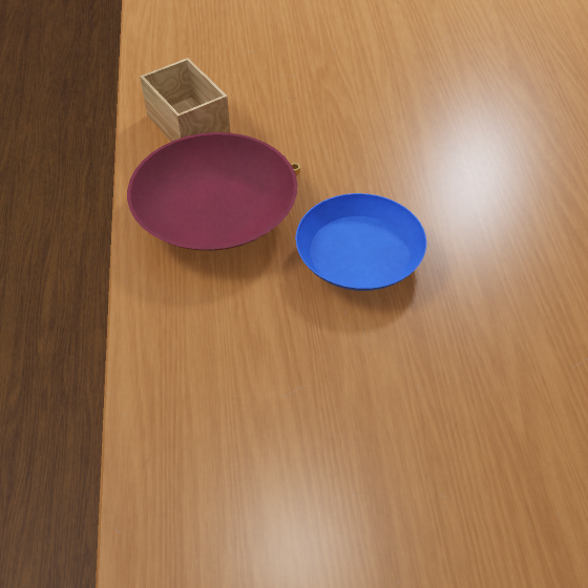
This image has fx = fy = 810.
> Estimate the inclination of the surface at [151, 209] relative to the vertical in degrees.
54
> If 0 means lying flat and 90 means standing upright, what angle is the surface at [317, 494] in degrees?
0
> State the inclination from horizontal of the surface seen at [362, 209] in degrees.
50
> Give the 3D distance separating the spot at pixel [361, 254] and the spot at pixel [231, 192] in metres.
0.13
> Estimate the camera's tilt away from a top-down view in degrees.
40
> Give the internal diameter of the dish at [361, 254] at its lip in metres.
0.10
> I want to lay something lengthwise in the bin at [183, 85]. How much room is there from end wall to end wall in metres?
0.07
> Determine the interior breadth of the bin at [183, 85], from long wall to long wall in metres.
0.05
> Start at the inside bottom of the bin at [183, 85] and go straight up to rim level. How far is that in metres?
0.04
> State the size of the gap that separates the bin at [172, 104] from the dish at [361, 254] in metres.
0.14
